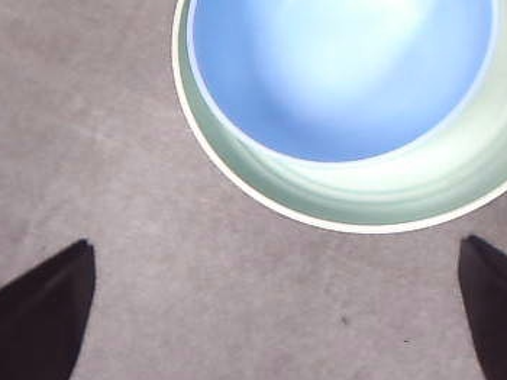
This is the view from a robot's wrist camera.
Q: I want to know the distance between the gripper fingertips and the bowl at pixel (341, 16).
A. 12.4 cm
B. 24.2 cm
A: B.
